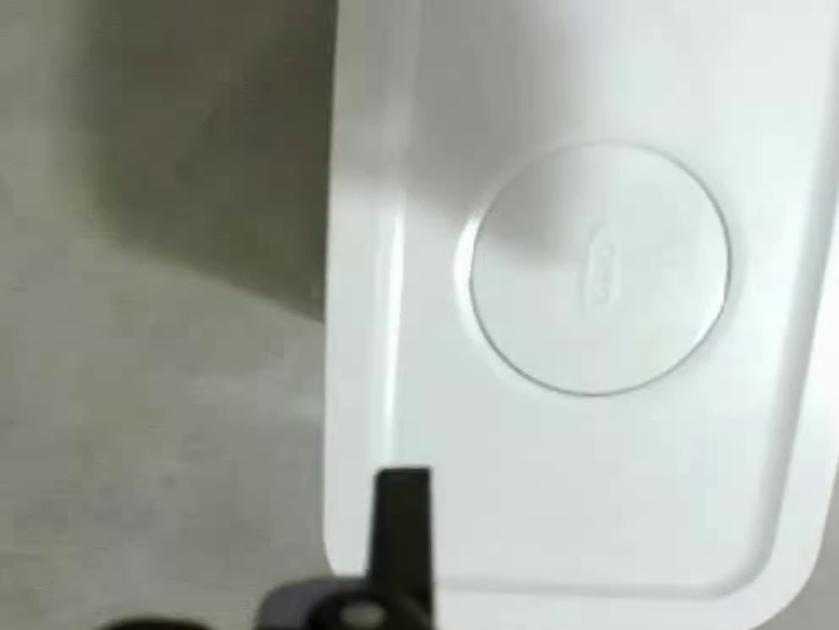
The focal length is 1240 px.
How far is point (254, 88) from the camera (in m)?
0.381
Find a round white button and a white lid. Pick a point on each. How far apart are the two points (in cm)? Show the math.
Round white button: pixel (601, 263), depth ≈ 23.6 cm
White lid: pixel (623, 51), depth ≈ 22.1 cm
Gap in the image plane ≈ 3.6 cm
Depth gap = 23.6 − 22.1 = 1.5 cm
Distance = √(gap in the image plane² + depth gap²) = √(3.6² + 1.5²) = 3.9 cm
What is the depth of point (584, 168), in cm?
22.9
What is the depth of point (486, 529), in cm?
25.6
